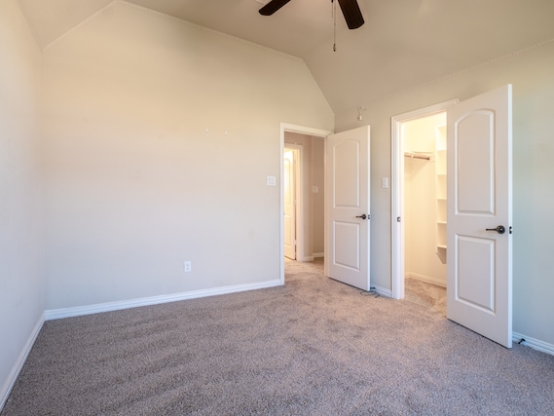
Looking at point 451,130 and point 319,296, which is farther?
point 319,296

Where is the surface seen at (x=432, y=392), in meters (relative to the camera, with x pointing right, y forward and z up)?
(0.90, 1.63, -1.06)

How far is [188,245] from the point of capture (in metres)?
3.19

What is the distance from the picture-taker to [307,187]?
540 cm

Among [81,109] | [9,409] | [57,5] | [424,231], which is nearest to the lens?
[9,409]

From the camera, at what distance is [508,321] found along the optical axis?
84.2 inches

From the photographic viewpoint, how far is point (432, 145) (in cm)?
388

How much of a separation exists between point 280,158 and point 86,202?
2.19 m

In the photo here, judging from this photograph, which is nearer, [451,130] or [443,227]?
[451,130]

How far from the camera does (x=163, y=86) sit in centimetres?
304

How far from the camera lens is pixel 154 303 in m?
3.02

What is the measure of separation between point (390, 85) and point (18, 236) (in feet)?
11.9

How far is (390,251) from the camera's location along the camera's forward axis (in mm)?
3329

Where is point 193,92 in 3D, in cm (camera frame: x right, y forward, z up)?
(-92, 319, 128)

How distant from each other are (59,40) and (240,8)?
167 centimetres

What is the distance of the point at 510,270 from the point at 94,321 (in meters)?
3.49

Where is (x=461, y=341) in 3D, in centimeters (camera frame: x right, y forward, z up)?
(147, 225, -106)

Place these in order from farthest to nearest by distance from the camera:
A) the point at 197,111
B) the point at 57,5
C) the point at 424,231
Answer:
the point at 424,231
the point at 197,111
the point at 57,5

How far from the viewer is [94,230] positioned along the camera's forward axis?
2766 millimetres

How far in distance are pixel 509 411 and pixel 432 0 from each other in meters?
2.91

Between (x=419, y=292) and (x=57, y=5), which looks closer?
(x=57, y=5)

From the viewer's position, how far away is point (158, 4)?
286 cm

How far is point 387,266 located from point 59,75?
386cm
